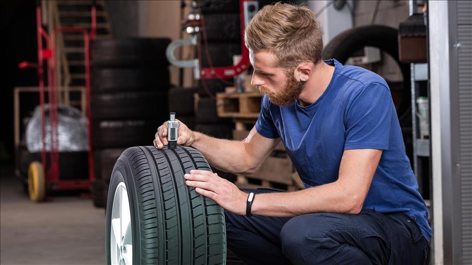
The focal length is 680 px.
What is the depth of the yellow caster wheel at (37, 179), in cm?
632.4
